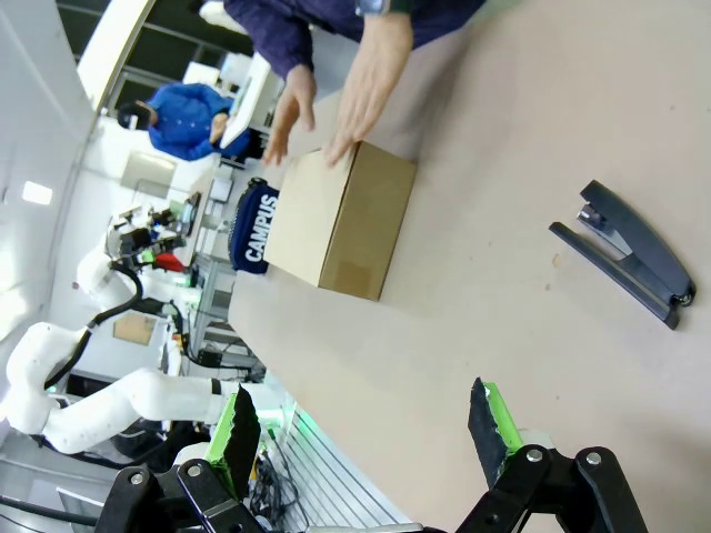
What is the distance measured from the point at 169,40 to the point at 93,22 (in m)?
1.368

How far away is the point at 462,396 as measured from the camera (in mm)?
358

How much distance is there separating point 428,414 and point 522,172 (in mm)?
258

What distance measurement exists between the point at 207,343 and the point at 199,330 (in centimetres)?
16.7

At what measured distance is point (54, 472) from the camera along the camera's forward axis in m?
2.598

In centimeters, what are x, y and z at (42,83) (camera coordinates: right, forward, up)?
(-282.6, 253.6, 174.5)

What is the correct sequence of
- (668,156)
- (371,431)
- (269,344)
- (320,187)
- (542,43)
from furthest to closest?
(269,344) → (320,187) → (371,431) → (542,43) → (668,156)

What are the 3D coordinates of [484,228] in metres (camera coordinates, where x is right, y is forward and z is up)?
(0.127, 0.384, 0.049)

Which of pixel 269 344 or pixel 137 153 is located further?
pixel 137 153

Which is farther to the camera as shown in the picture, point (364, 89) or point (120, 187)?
point (120, 187)

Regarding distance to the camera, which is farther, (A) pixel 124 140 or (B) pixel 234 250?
(A) pixel 124 140

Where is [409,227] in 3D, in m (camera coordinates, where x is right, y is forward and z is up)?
(0.065, 0.492, 0.062)

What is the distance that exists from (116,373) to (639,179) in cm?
635.5

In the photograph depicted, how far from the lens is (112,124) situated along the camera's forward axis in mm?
5054

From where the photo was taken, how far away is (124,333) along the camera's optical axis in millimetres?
3035

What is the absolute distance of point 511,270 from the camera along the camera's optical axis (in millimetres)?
346

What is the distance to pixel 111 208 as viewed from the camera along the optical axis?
523.3 cm

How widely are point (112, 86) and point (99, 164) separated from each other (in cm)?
124.7

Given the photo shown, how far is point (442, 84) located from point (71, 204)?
6.247 m

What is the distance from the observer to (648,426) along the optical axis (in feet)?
0.679

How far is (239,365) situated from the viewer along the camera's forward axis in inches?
94.17

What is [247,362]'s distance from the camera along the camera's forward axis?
7.944ft

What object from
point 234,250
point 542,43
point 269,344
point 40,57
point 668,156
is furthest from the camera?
point 40,57
